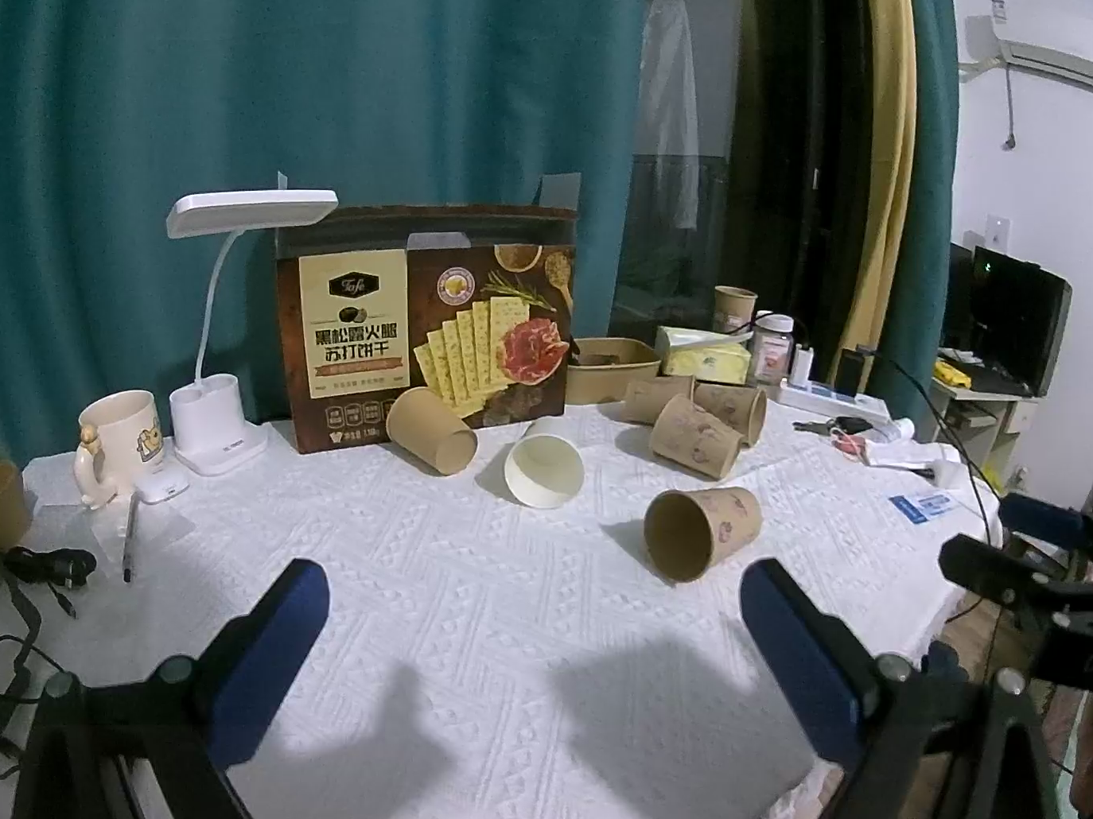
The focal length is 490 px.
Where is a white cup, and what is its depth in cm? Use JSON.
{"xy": [544, 473], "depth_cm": 44.4}
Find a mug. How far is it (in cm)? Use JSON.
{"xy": [120, 448], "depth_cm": 36.1}
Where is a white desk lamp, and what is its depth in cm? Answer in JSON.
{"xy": [217, 436], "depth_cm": 45.8}
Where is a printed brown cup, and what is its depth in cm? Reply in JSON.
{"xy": [690, 530], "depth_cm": 37.3}
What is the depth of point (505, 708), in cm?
25.4
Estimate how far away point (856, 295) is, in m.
0.93
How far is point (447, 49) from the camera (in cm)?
47.3
